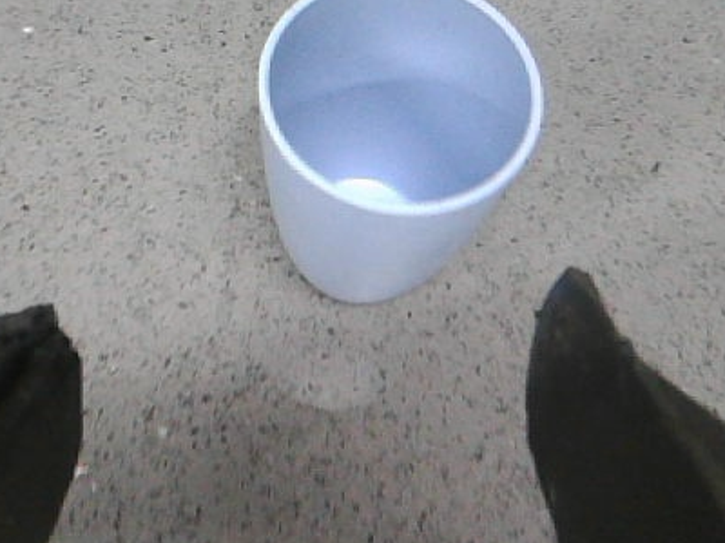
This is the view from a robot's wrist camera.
Query: How far back from the lens is the cup at [397, 136]? Report lengths in millimetres.
Result: The camera is separated from the cup at [397, 136] by 321 millimeters.
Query: How far back from the lens is the spot at [629, 31]? Report lengths in millimetres.
Result: The camera is separated from the spot at [629, 31] by 389 millimeters.
Query: How far back from the lens is the spot at [530, 207]? Report lengths in millimetres.
Result: The camera is separated from the spot at [530, 207] by 350 millimeters.
Query: How far back from the lens is the spot at [254, 511]? Report lengths in millimetres.
Result: The camera is separated from the spot at [254, 511] by 296 millimeters.
